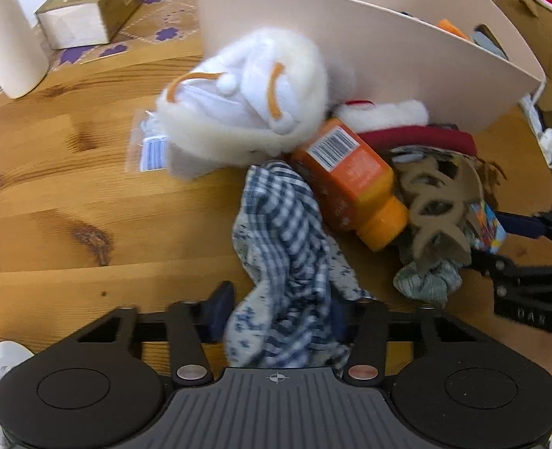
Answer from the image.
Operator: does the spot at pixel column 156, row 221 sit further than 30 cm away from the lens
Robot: No.
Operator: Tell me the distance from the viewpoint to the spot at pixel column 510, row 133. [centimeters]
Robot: Approximately 27.6 cm.
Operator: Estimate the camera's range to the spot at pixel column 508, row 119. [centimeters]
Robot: Approximately 28.6 cm.
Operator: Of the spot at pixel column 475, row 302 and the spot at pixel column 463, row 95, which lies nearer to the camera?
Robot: The spot at pixel column 463, row 95.
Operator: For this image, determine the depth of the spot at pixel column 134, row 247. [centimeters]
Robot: Approximately 18.2 cm.
